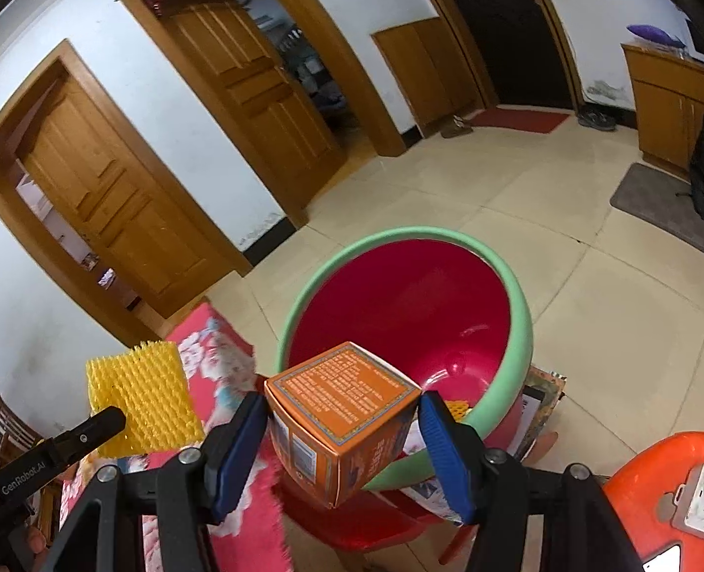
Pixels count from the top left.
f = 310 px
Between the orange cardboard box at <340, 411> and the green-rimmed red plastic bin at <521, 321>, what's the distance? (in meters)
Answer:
It's about 0.14 meters.
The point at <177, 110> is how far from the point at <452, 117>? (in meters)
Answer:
Straight line: 1.92 meters.
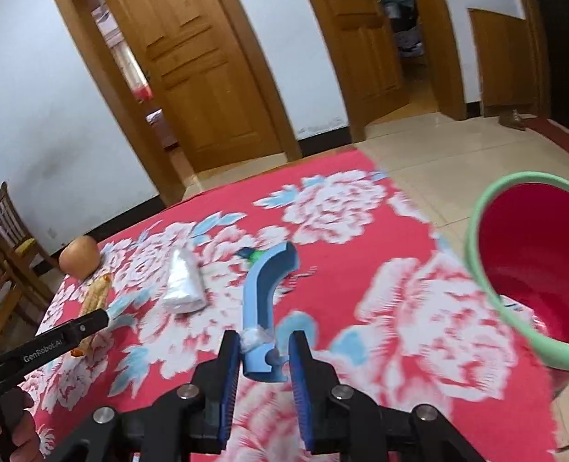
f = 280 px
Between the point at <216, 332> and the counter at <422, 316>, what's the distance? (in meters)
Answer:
It's about 0.16 meters.
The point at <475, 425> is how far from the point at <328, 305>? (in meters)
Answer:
Straight line: 0.13 meters.
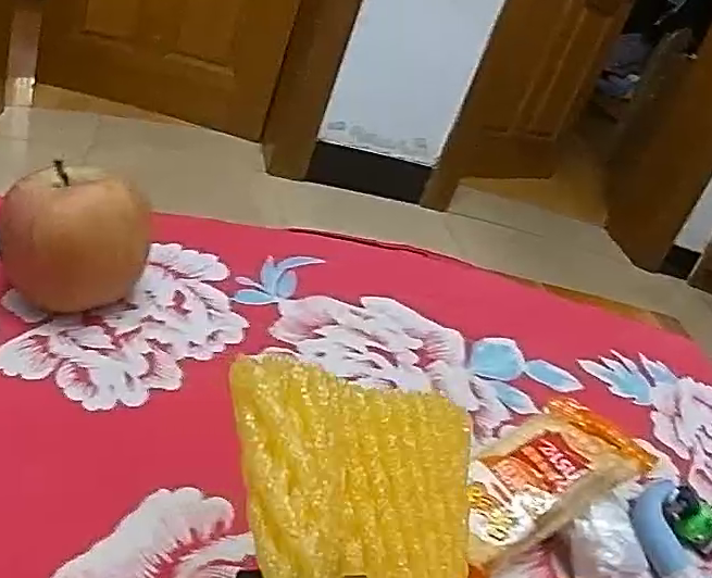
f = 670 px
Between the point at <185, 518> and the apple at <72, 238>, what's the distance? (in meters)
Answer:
It's about 0.12 meters.
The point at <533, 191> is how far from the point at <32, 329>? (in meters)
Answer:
Straight line: 2.39 meters.
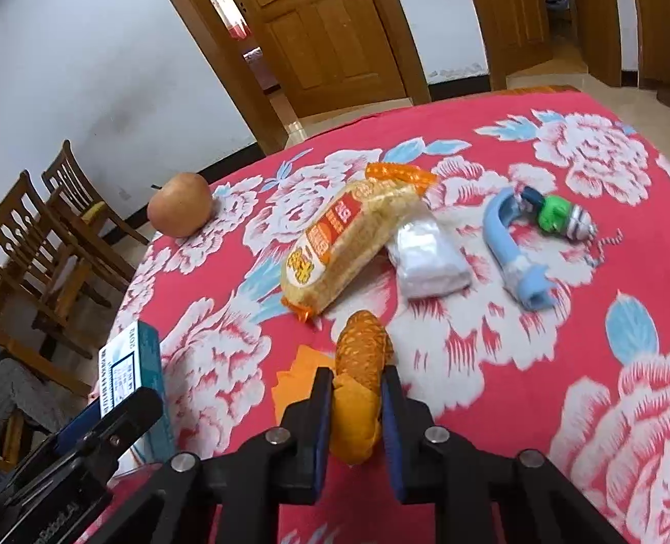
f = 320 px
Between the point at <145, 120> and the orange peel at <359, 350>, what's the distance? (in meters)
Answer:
It's about 2.02 meters.
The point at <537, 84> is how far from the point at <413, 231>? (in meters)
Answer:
Straight line: 1.94 meters.
